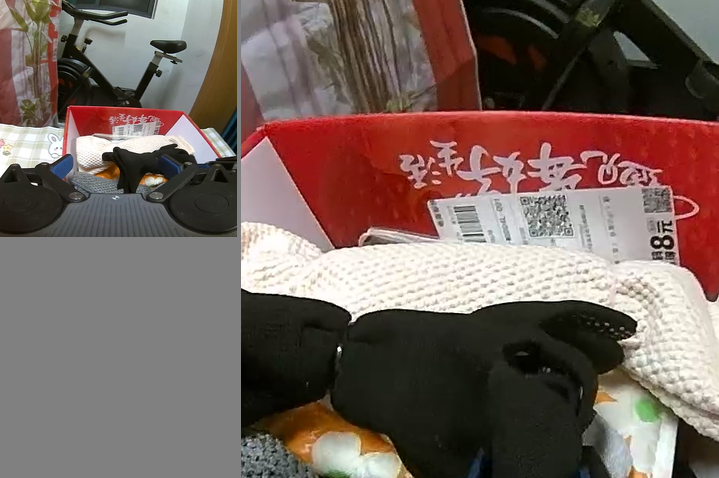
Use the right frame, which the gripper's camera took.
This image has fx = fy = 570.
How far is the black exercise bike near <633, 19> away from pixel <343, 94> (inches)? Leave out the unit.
18.3
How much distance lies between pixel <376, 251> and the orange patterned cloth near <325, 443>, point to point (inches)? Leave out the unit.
3.2
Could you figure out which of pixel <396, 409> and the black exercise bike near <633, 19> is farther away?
black exercise bike near <633, 19>
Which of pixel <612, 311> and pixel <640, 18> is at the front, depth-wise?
pixel <612, 311>
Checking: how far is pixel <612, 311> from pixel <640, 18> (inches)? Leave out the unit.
31.4
